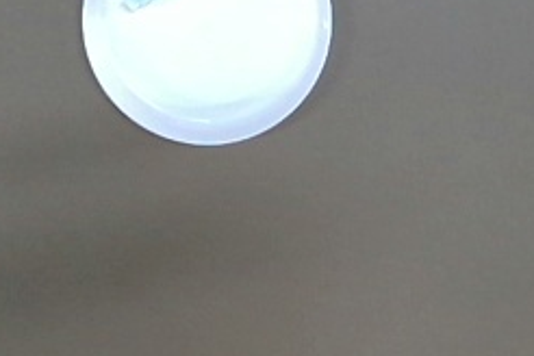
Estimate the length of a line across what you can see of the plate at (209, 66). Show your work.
Physical size: about 18.4 cm
Opposite edges: (83, 19), (331, 19)
Size in the image = 331 - 83 = 248 px
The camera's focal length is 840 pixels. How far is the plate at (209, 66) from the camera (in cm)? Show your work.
Distance from the camera = focal length * physical size / size in the image = 840 * 18.4 / 248 = 62.3 cm
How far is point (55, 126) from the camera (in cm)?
64.8
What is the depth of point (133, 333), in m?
0.667
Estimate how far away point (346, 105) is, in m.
0.645
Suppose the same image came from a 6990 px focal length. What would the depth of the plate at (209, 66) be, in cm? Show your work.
Distance from the camera = focal length * physical size / size in the image = 6990 * 18.4 / 248 = 518.6 cm
